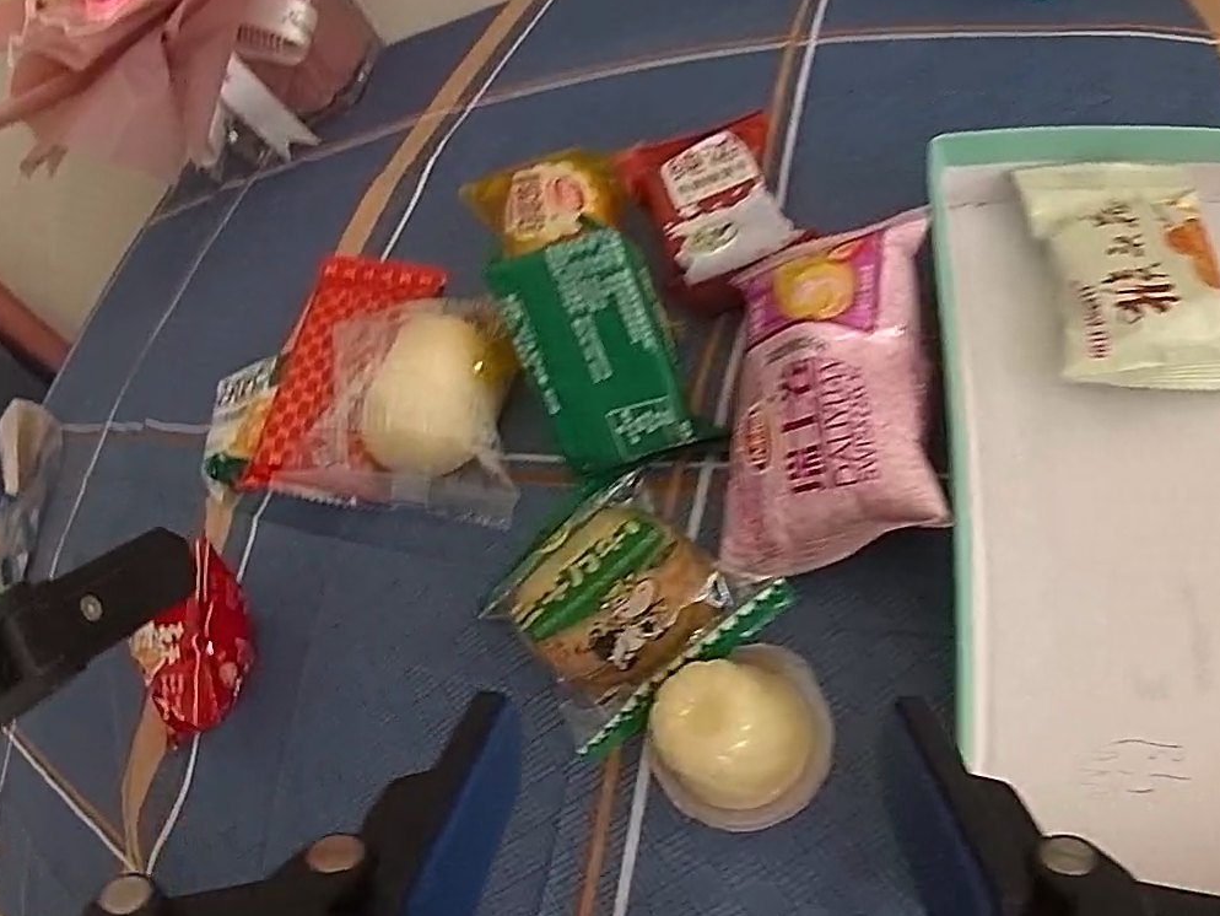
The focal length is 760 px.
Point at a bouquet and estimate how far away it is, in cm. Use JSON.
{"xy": [225, 5], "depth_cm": 29.0}
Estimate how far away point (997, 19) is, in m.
0.282
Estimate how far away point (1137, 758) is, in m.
0.153
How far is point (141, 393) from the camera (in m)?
0.397
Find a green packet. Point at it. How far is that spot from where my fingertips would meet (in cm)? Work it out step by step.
Where the fingertips would meet: pixel (697, 715), depth ≈ 12.9 cm
Green packet: pixel (579, 305), depth ≈ 20.2 cm
Ahead = object depth - fingertip depth = 20.2 - 12.9 = 7.3 cm
Right of the fingertips ≈ -3.2 cm
Down from the fingertips ≈ -9.2 cm
Total distance = √(ahead² + right² + down²) = √(7.3² + (-3.2)² + (-9.2)²) = 12.2 cm
